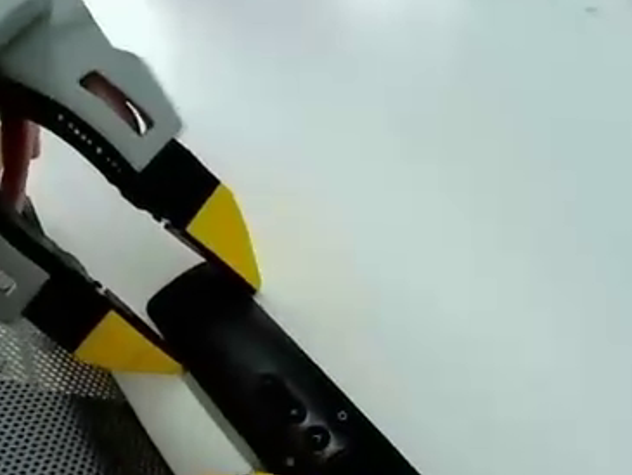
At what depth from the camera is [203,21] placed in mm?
297

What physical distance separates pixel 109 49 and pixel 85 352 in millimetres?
103

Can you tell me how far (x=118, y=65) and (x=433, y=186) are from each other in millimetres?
143

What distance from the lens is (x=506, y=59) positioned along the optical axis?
0.22 metres

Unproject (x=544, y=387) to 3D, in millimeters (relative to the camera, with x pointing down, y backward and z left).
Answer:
(54, -122, -99)

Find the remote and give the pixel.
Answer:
(300, 413)

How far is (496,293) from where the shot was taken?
14.4 cm

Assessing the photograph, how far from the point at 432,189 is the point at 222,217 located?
0.334 feet

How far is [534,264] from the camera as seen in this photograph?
0.486ft

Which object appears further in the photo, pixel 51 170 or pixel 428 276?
pixel 51 170

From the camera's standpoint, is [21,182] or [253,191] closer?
[21,182]

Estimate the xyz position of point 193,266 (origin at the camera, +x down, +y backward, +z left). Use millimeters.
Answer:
(13, -165, 58)

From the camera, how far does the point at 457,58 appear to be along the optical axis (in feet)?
0.74

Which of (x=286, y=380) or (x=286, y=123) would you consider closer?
(x=286, y=380)

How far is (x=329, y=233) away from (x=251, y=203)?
0.138 feet

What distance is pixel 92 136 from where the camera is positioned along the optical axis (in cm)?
9.0

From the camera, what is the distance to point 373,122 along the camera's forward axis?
198 millimetres

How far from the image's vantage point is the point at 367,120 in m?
0.20
